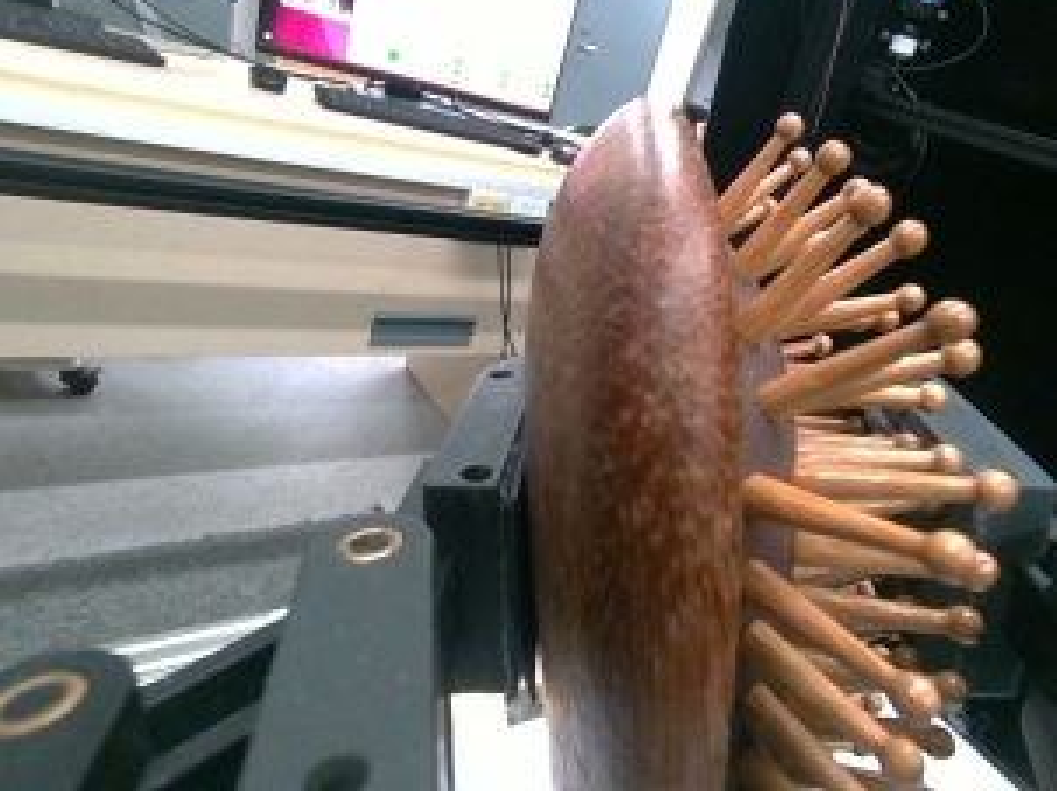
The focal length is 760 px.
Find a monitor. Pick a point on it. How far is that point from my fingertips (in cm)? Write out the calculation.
Where the fingertips would meet: at (688, 421), depth ≈ 11.4 cm
Monitor: at (446, 19), depth ≈ 152.9 cm
Ahead = object depth - fingertip depth = 152.9 - 11.4 = 141.5 cm
Right of the fingertips ≈ -37.0 cm
Down from the fingertips ≈ -71.9 cm
Total distance = sqrt(ahead^2 + right^2 + down^2) = sqrt(141.5^2 + (-37.0)^2 + (-71.9)^2) = 163.0 cm
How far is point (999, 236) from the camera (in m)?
1.21
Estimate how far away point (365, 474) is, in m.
1.63
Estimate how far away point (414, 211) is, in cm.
101.4
